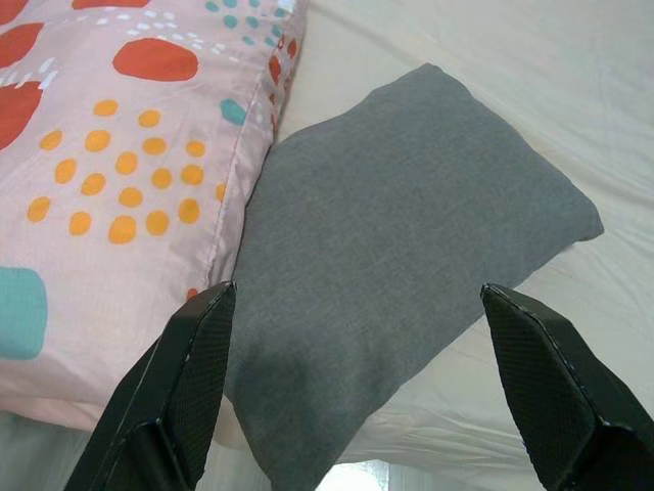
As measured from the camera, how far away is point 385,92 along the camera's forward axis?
1.365 feet

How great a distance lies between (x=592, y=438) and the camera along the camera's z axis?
2.68 inches

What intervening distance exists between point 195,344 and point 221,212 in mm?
190

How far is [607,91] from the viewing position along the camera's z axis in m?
0.61

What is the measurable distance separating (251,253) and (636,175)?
519 millimetres

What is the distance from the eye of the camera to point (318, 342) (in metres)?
0.26

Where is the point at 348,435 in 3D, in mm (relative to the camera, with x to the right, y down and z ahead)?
(13, 113, 243)

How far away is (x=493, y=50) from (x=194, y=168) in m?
0.55

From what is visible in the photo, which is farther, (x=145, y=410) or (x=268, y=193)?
(x=268, y=193)

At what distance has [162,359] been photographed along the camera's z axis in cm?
7.8

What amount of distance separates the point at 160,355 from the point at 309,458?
18.8 centimetres

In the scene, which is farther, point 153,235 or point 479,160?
point 479,160

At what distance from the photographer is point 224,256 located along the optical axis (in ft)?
0.85

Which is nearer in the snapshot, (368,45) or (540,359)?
(540,359)

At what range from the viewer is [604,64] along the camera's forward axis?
63.8 centimetres

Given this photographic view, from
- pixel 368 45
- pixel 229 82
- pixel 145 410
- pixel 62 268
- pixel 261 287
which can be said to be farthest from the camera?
pixel 368 45

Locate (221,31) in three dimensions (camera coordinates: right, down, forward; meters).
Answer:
(-0.094, -0.187, 0.369)

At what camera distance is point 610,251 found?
46.8cm

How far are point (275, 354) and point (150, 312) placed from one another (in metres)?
0.08

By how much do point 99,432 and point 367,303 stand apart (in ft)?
0.71

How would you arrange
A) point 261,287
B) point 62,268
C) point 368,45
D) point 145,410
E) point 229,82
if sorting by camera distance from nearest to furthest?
1. point 145,410
2. point 62,268
3. point 261,287
4. point 229,82
5. point 368,45

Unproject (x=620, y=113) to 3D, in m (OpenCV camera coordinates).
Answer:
(0.418, -0.182, 0.587)

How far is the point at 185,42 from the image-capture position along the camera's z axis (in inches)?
12.89
